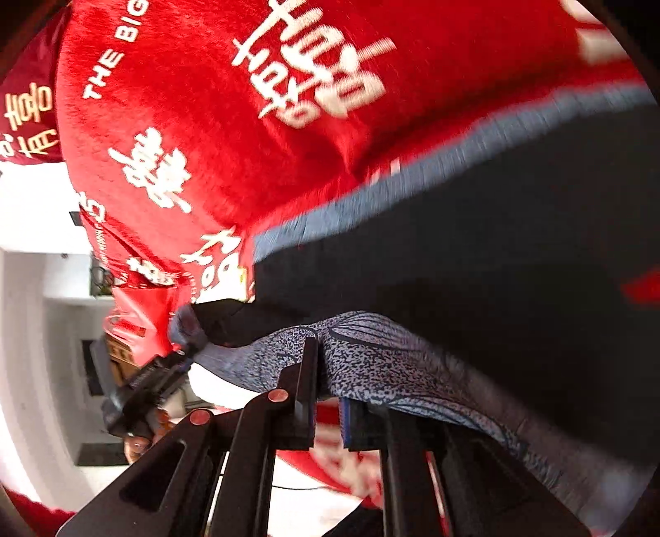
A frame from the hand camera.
Prompt: which is nearer, point <507, 336> or the red blanket @ <256, 174>
Response: Point <507, 336>

Prompt: Compare the depth of point <291, 75> and point <378, 406>; which is closer to the camera?
Response: Point <378, 406>

Prompt: Give me the direct distance from the red blanket @ <256, 174> to point <291, 75>. Give it in centimetres.
Response: About 17.1 centimetres

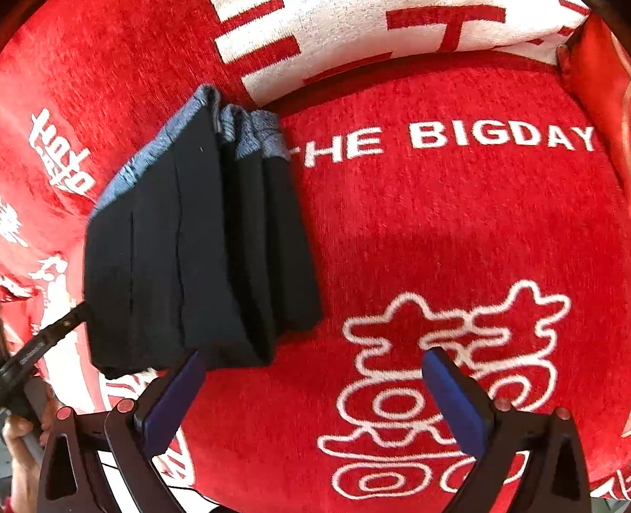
Prompt: which is nearer, point <471, 372> or point <273, 385>
Response: Point <471, 372>

Prompt: Give me the direct distance from the pants @ <185, 250> to the red plush cloth @ <445, 224>. Give it in centimetres.
Response: About 16.1 centimetres

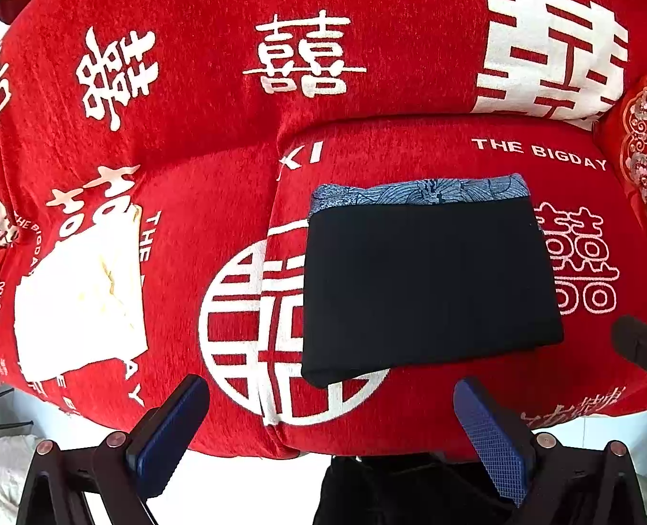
Prompt: which is nearer, the white folded cloth @ <79, 305> or the folded black pants @ <428, 285>
Response: The folded black pants

Prompt: Give me the direct distance from the folded black pants @ <428, 285> to point <160, 104>. Give it in centimetres.
Response: About 49.3 centimetres

